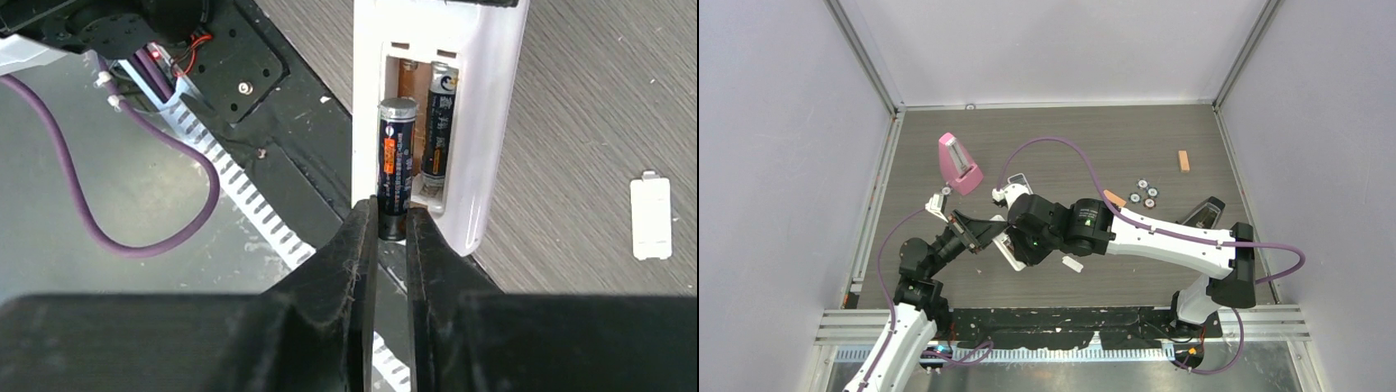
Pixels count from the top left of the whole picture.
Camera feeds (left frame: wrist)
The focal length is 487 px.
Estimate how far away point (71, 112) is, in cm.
43.0
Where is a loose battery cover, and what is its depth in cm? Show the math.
Pixel: (651, 217)
Edges: (631, 216), (671, 214)
Size in pixels = sqrt((671 - 631)^2 + (216 - 214)^2) = 40 px
Actual size: about 2.6 cm
Distance = focal length * actual size / size in pixels = 487 * 2.6 / 40 = 31.7 cm
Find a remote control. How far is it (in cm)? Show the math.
Pixel: (502, 58)
Edges: (354, 43), (514, 73)
Size in pixels = sqrt((514 - 354)^2 + (73 - 43)^2) = 163 px
Actual size: about 4.6 cm
Distance = focal length * actual size / size in pixels = 487 * 4.6 / 163 = 13.7 cm
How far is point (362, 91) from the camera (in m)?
0.146
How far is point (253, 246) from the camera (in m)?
0.410
